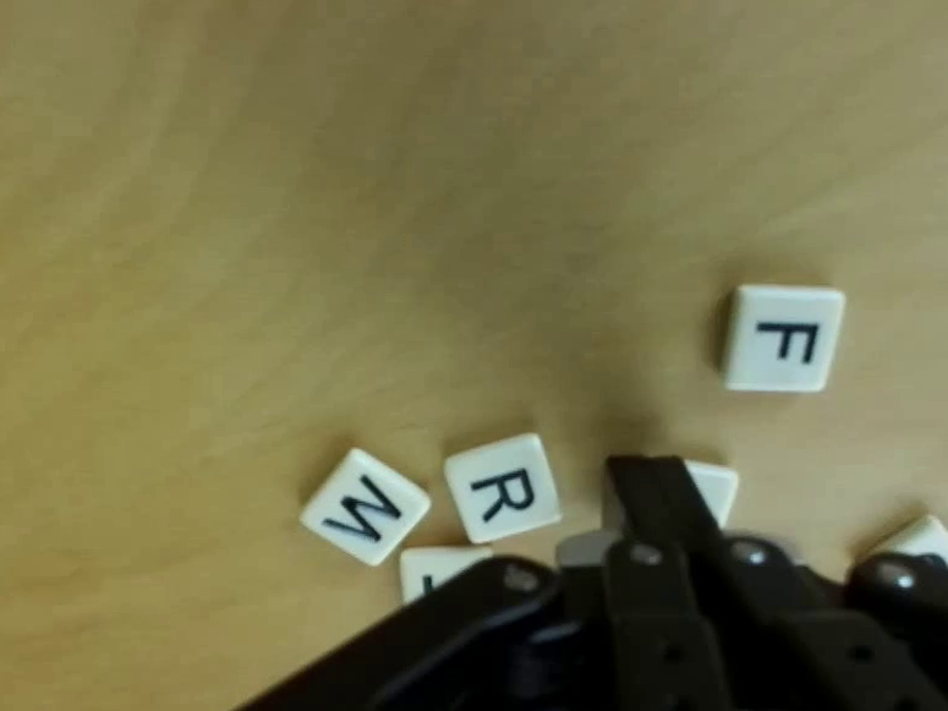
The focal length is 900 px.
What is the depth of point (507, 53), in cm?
13.7
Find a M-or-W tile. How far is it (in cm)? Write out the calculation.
Position in the image: (365, 506)
Opposite edges: (325, 481), (405, 536)
Span in pixels = √((405 - 325)² + (536 - 481)²) = 97 px
True span ≈ 1.9 cm
Depth = focal length × true span / span in pixels = 900 × 1.9 / 97 = 17.6 cm
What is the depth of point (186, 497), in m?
0.17
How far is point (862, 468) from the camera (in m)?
0.17
